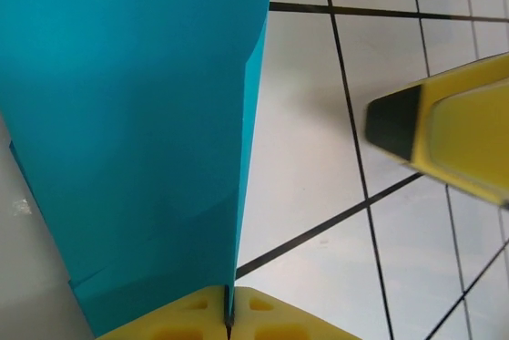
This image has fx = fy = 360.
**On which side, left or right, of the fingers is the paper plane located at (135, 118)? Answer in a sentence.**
Relative to my fingers, the paper plane located at (135, 118) is on my left.

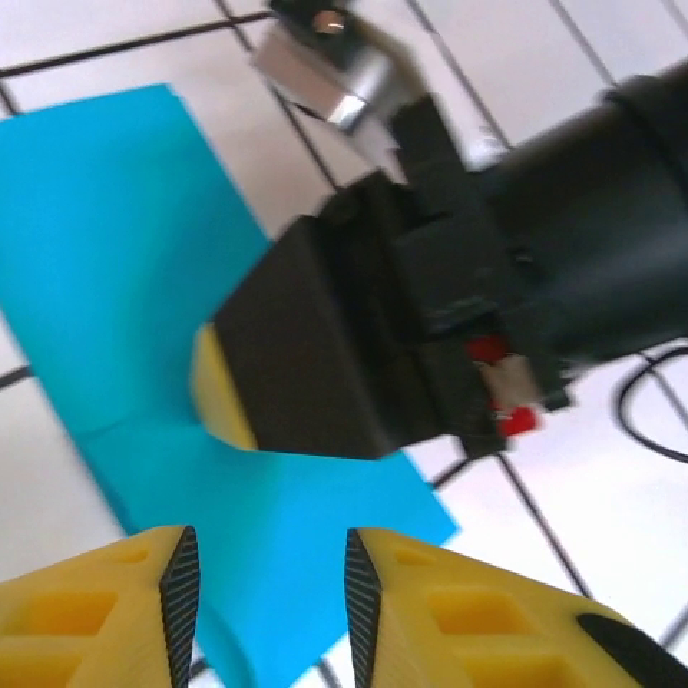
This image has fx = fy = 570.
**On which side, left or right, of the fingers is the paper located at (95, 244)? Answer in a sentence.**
Relative to my fingers, the paper located at (95, 244) is on my left.

